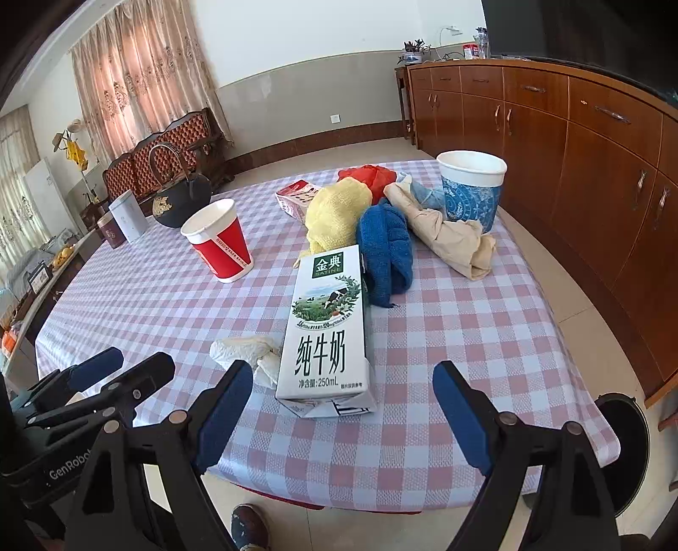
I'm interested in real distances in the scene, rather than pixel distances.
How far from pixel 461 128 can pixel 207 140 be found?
1.989 metres

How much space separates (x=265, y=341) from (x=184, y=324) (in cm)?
14.3

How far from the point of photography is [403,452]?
131 millimetres

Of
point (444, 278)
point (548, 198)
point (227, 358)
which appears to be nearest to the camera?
point (227, 358)

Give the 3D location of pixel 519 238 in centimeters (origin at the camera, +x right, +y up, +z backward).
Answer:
(76.6, 23.0, -91.6)

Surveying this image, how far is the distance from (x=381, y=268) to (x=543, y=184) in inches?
39.82

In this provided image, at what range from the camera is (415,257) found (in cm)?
25.2

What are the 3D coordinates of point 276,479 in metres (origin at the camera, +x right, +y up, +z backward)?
(-0.042, -0.122, -0.134)

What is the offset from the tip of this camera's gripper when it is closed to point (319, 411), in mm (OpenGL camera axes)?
(-15, -38, -21)

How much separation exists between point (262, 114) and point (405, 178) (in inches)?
99.00

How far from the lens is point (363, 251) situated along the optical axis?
0.739 feet

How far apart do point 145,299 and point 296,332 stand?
0.300 metres

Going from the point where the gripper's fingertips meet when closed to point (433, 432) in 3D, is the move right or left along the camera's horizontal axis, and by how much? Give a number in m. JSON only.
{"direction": "right", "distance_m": 0.055}

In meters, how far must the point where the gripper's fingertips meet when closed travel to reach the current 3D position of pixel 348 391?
0.015

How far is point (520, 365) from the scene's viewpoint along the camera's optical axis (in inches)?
5.83

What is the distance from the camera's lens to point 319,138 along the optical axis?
227.7 centimetres

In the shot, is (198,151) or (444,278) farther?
(198,151)

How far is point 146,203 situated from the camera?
1743 millimetres

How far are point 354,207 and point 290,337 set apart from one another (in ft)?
0.503

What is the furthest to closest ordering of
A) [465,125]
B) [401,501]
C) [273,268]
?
[465,125] > [273,268] > [401,501]

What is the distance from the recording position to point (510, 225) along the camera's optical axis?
98.3cm

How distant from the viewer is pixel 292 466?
0.135 meters

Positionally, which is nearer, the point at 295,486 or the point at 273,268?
the point at 295,486

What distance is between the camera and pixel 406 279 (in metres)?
0.215

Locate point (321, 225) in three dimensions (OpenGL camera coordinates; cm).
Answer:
(-1.9, 6.5, -24.6)

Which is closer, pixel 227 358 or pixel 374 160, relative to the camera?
pixel 227 358

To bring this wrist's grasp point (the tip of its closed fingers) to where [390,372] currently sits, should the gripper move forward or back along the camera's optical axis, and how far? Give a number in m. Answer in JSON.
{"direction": "forward", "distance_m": 0.043}
